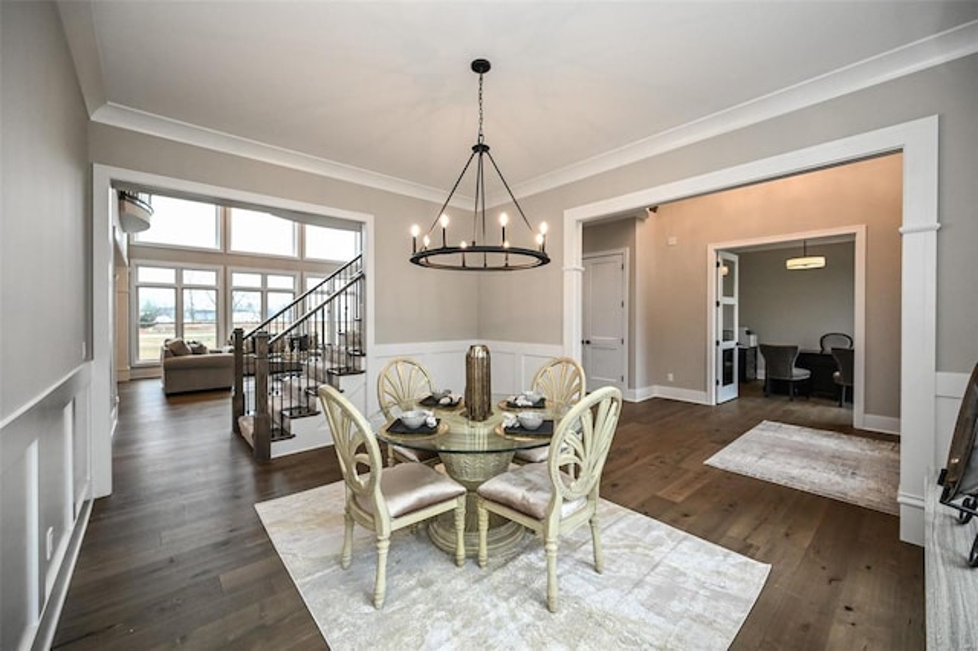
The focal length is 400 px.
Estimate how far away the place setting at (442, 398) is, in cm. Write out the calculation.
Edges: (418, 401), (461, 404)
Actual size ≈ 30.1 cm
Apparent size = √((461 - 418)² + (404 - 401)²) = 43 px
Distance from the camera = focal length × actual size / apparent size = 400 × 30.1 / 43 = 280.0 cm
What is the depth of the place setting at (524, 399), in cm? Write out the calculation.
Edges: (501, 400), (546, 400)
Actual size ≈ 30.0 cm
Apparent size = 546 - 501 = 45 px
Distance from the camera = focal length × actual size / apparent size = 400 × 30.0 / 45 = 266.7 cm
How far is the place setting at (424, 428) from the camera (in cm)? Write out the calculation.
Edges: (385, 426), (448, 426)
Actual size ≈ 34.3 cm
Apparent size = 448 - 385 = 63 px
Distance from the camera = focal length × actual size / apparent size = 400 × 34.3 / 63 = 217.8 cm
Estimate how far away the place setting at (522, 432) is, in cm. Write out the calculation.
Edges: (500, 428), (554, 427)
Actual size ≈ 28.8 cm
Apparent size = √((554 - 500)² + (428 - 427)²) = 54 px
Distance from the camera = focal length × actual size / apparent size = 400 × 28.8 / 54 = 213.3 cm
